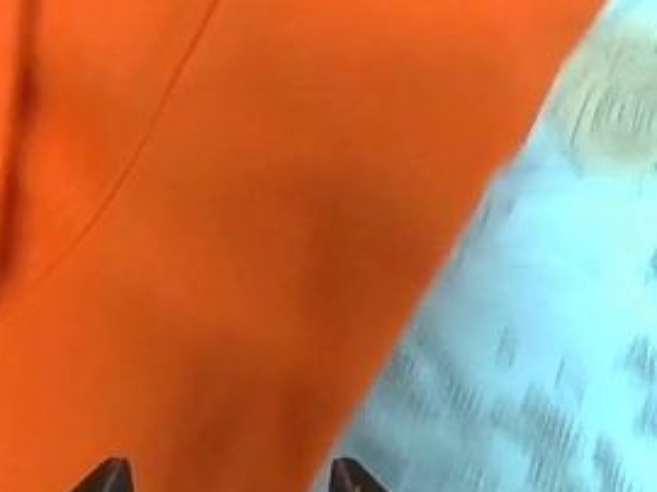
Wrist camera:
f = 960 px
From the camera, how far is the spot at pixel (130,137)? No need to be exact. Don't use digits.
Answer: Eighteen centimetres
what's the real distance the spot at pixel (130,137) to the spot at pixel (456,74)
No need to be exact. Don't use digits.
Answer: Six centimetres
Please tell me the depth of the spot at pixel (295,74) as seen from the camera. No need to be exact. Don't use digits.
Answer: Seventeen centimetres
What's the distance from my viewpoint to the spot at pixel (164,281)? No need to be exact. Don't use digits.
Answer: Eighteen centimetres
